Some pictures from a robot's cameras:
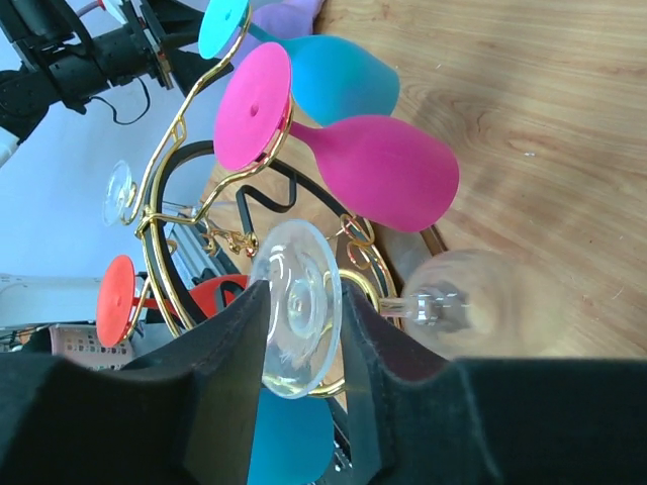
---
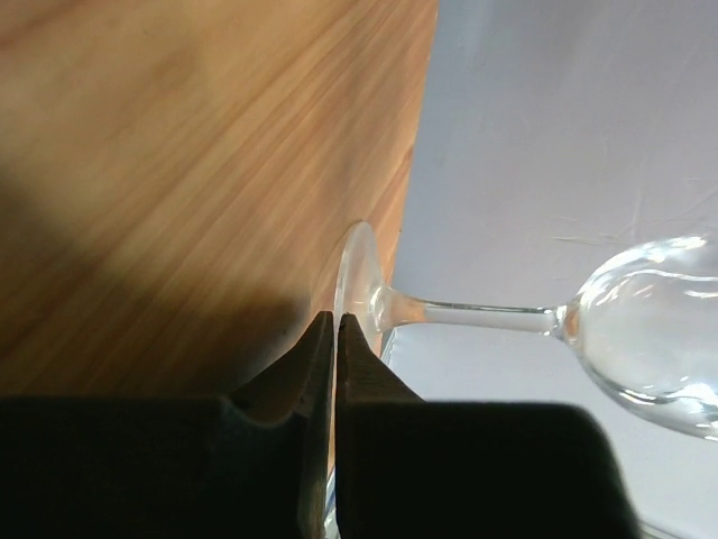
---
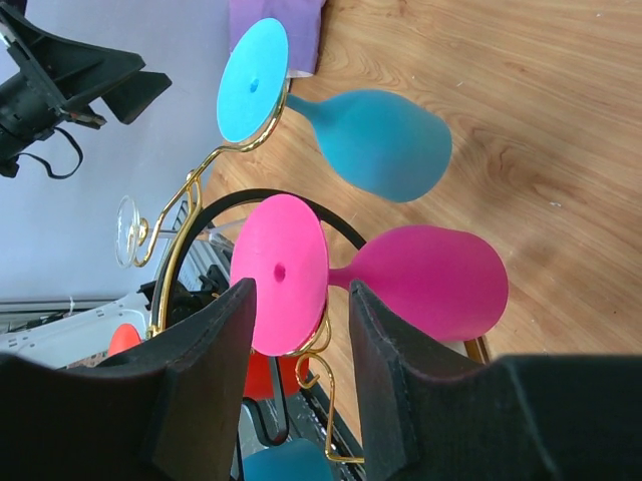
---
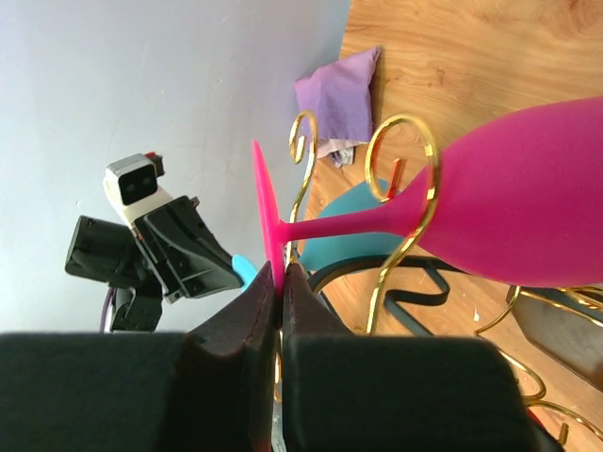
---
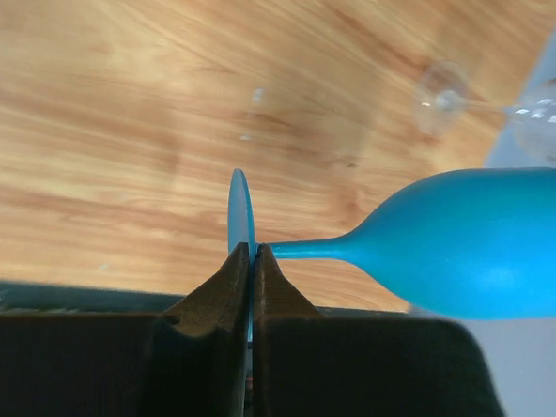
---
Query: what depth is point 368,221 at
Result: 7.2 in.
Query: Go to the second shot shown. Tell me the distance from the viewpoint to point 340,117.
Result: 4.7 in.
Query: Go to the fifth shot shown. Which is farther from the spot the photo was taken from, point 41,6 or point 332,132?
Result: Point 332,132.
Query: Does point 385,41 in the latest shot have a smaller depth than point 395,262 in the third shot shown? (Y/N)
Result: N.
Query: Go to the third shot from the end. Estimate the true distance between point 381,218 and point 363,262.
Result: 10.5 in.
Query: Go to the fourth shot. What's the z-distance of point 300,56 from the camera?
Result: 29.2 in.
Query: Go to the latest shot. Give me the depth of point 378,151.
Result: 13.5 in.
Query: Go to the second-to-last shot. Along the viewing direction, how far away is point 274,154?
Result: 32.8 in.
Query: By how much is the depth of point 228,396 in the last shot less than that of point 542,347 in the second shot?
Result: 14.5 in.
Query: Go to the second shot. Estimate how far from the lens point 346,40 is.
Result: 4.1 in.
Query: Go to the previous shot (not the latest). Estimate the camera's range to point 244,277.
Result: 13.1 in.
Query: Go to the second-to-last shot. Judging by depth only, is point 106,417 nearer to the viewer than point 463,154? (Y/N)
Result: Y.
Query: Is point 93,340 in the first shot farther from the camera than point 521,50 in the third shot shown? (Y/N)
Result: Y.
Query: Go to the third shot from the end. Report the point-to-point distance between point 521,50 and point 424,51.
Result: 4.5 in.
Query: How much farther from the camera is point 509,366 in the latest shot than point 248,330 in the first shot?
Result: 12.5 in.
